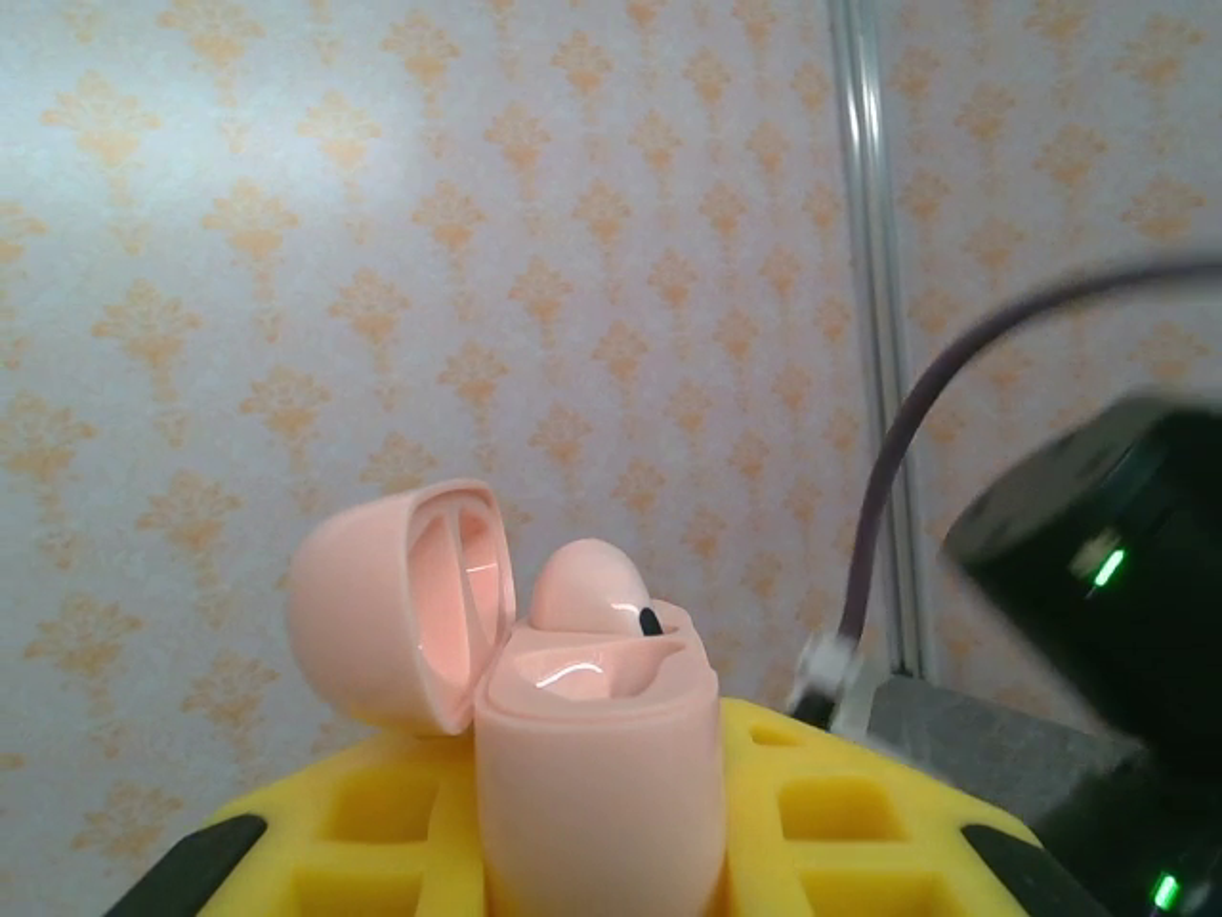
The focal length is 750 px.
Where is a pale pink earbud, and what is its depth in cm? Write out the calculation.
Position in the image: (592, 591)
Edges: (537, 583), (645, 589)
Size in pixels = √((645 - 537)² + (589 - 583)²) = 108 px
True size ≈ 1.2 cm
Distance = focal length × true size / size in pixels = 750 × 1.2 / 108 = 8.3 cm
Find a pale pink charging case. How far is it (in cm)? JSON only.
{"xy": [600, 791], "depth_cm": 5.4}
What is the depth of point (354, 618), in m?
0.063
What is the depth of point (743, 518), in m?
0.764
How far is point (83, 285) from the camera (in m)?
0.452
